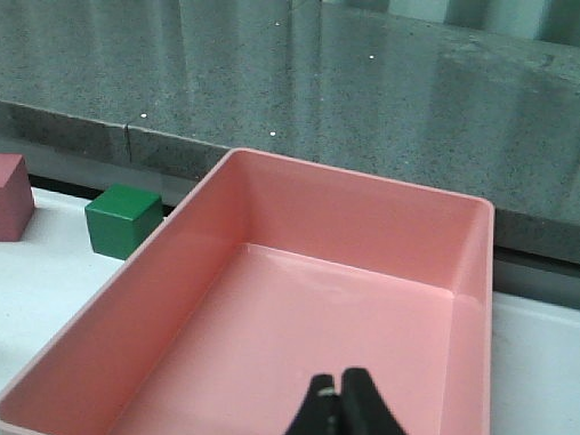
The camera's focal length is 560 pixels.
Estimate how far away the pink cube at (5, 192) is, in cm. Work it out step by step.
True size ~ 7.8 cm
Edge pixels: (5, 154), (5, 240)
Apparent size = 240 - 154 = 86 px
Distance from the camera = focal length * true size / apparent size = 560 * 7.8 / 86 = 50.8 cm
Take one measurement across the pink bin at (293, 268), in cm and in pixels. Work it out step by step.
True size ~ 25.5 cm
Edge pixels: (47, 345), (489, 353)
Apparent size = sqrt((489 - 47)**2 + (353 - 345)**2) = 442 px
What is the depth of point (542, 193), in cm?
53.7
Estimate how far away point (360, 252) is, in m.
0.54
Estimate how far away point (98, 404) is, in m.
0.36
